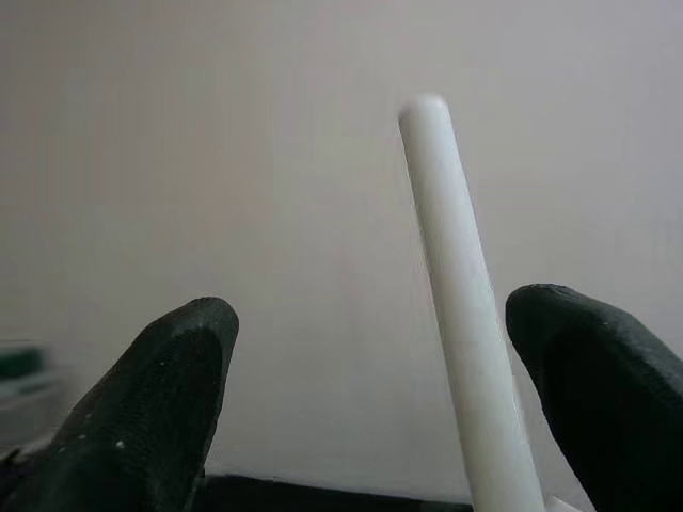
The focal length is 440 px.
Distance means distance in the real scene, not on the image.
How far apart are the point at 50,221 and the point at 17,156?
0.501 ft

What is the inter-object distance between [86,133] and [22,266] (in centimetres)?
30.5

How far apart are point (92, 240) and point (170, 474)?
36.23 inches

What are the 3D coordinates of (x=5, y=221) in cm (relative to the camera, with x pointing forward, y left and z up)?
(89.2, 70.0, 7.1)

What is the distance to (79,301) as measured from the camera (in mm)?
862

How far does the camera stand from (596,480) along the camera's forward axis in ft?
0.23

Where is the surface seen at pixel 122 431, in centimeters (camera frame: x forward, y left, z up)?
(5.9, 3.0, -2.4)

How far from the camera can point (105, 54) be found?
83.8cm

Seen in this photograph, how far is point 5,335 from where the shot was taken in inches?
35.66

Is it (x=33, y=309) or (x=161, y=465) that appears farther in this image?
(x=33, y=309)

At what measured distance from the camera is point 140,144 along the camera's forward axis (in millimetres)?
830

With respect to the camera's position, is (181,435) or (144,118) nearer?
(181,435)

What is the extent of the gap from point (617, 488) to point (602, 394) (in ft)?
0.05

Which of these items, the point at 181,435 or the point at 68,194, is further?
the point at 68,194

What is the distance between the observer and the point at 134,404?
0.06 meters

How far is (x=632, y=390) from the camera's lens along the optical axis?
63 mm

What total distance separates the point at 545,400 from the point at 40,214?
1031mm

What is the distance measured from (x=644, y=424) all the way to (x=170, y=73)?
92.4cm

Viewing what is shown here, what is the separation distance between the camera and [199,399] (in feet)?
0.25

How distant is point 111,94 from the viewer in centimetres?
83.7

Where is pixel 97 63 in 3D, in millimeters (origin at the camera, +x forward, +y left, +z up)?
(841, 482, 374)
